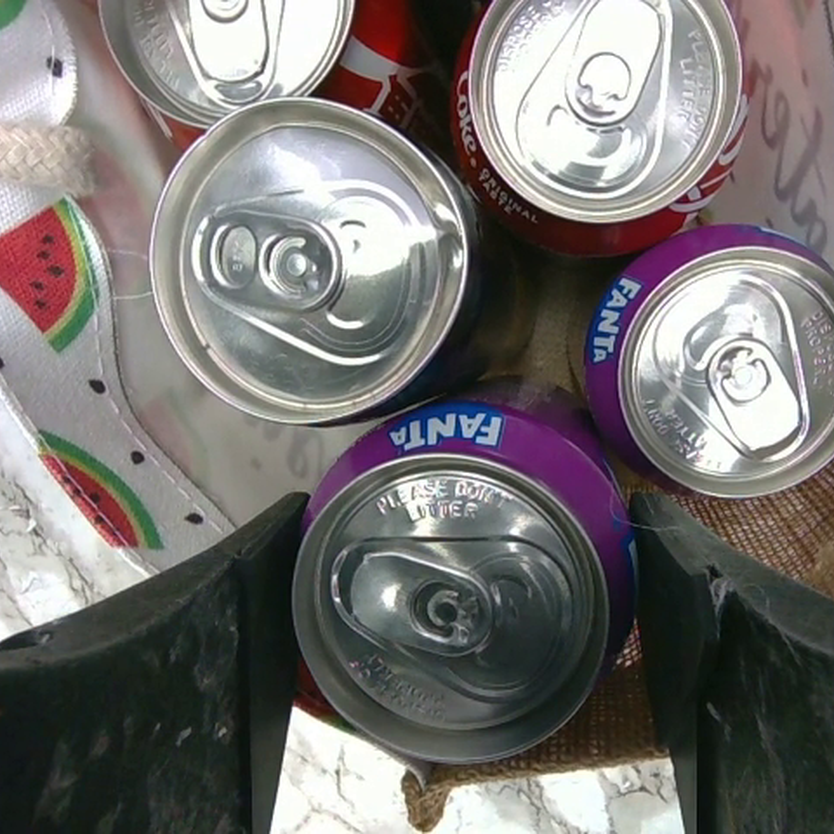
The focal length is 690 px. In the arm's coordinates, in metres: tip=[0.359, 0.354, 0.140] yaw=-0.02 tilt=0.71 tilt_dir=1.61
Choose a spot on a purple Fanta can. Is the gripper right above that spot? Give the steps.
Purple Fanta can: at (450, 643)
Where the gripper would land: (474, 504)
Error right in the image ~ 0.000 m
Error up in the image ~ -0.009 m
Image right, in the arm's axes = (cos(yaw), sin(yaw)) = (cos(-0.02), sin(-0.02)) = (1.000, -0.020)
Image up, in the arm's axes = (-sin(yaw), cos(yaw)) = (0.020, 1.000)
Move = error right * image right + error up * image up = 0.000 * (1.000, -0.020) + (-0.009) * (0.020, 1.000) = (0.000, -0.009) m
New position = tip + move = (0.359, 0.354) + (0.000, -0.009) = (0.359, 0.345) m
Distance to move = sqrt(0.000**2 + (-0.009)**2) = 0.009 m
Lined up (within 0.02 m)? 0.009 < 0.02, so yes
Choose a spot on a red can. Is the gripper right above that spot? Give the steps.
Red can: at (603, 105)
Where the gripper would land: (474, 504)
Error right in the image ~ 0.026 m
Error up in the image ~ 0.082 m
Image right, in the arm's axes = (cos(yaw), sin(yaw)) = (cos(-0.02), sin(-0.02)) = (1.000, -0.020)
Image up, in the arm's axes = (-sin(yaw), cos(yaw)) = (0.020, 1.000)
Move = error right * image right + error up * image up = 0.026 * (1.000, -0.020) + 0.082 * (0.020, 1.000) = (0.028, 0.081) m
New position = tip + move = (0.359, 0.354) + (0.028, 0.081) = (0.387, 0.435) m
Distance to move = sqrt(0.028**2 + 0.081**2) = 0.086 m
Lined up (within 0.02 m)? 0.086 >= 0.02, so no
